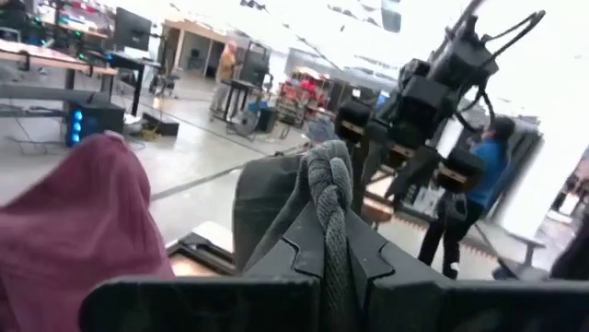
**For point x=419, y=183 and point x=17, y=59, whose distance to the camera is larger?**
point x=17, y=59

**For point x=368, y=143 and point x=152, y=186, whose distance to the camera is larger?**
point x=152, y=186

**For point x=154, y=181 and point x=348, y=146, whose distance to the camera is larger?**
point x=154, y=181

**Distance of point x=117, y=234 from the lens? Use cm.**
27.4

